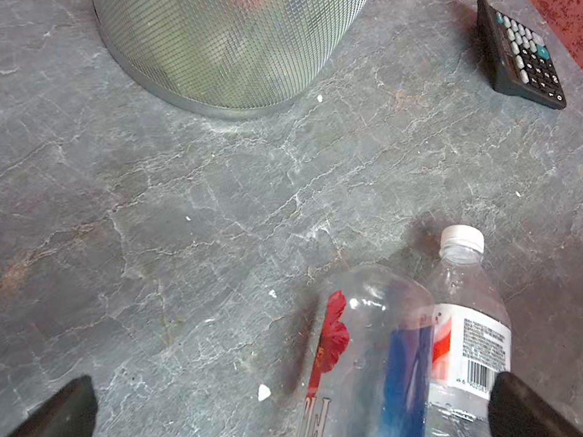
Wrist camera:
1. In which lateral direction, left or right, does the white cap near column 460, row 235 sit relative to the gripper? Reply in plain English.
With the gripper as reference, the white cap near column 460, row 235 sits to the right.
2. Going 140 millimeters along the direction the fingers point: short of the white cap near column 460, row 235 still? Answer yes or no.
Yes
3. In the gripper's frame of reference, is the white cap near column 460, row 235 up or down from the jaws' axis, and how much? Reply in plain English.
For the arm to point straight at the white cap near column 460, row 235, its up/down shift in the gripper's frame is 98 millimeters down.
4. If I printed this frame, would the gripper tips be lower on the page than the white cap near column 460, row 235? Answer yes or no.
Yes.
